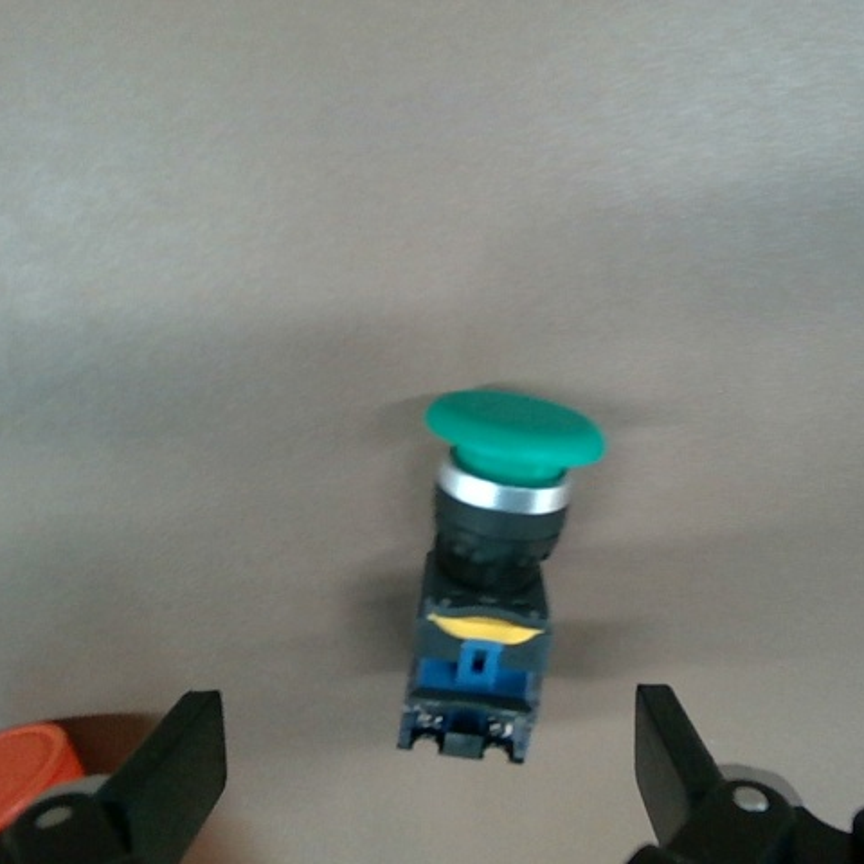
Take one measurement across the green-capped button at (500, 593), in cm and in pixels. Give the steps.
Real size ≈ 8.0 cm
Edges: (487, 749), (518, 394)
Apparent size = √((518 − 487)² + (749 − 394)²) = 356 px
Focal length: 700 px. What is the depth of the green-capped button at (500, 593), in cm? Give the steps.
Distance from the camera = focal length × real size / apparent size = 700 × 8.0 / 356 = 15.7 cm
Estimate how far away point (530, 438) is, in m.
0.138
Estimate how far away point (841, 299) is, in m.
0.159
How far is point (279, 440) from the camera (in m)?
0.168
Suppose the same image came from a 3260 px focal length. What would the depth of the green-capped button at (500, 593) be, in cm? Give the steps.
Distance from the camera = focal length × real size / apparent size = 3260 × 8.0 / 356 = 73.3 cm
